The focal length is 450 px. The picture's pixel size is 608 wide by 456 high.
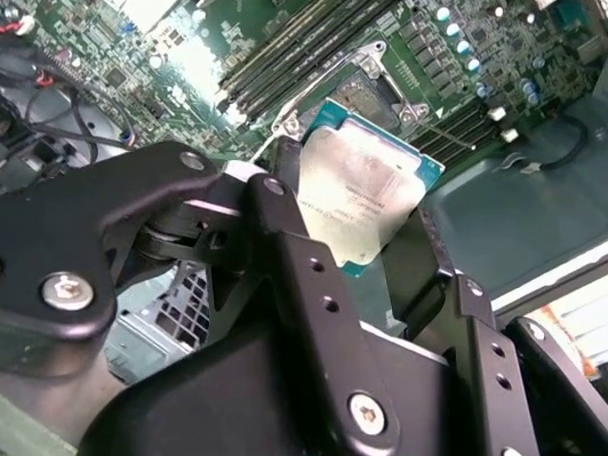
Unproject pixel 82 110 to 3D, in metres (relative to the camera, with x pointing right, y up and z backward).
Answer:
(-0.174, 0.093, -0.360)

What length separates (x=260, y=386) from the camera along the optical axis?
0.069 m

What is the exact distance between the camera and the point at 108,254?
0.086 m

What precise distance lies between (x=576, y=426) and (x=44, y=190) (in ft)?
0.378

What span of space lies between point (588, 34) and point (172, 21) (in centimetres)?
27.6

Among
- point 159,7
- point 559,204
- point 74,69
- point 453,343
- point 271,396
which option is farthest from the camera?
point 74,69

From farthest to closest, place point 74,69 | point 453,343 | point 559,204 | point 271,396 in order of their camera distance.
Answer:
point 74,69
point 559,204
point 453,343
point 271,396

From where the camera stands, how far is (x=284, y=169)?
5.15 inches

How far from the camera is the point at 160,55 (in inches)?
12.66

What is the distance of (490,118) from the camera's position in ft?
1.057

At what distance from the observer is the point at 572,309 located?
1.485ft

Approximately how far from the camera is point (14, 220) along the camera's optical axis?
7.1 cm

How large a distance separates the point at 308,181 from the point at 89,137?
25.5 cm

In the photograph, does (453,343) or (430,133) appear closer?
(453,343)

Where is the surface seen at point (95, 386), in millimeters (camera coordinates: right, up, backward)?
(-30, -23, -66)

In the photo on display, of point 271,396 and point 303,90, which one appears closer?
point 271,396

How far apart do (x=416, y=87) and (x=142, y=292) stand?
0.813 ft

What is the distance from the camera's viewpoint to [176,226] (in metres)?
0.104

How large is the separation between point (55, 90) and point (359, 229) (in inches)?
11.70

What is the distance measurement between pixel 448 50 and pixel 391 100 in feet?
0.165

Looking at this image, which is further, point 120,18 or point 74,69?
point 74,69

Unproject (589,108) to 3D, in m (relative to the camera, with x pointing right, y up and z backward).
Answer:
(0.197, 0.083, -0.304)

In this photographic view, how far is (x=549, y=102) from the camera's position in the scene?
323 millimetres
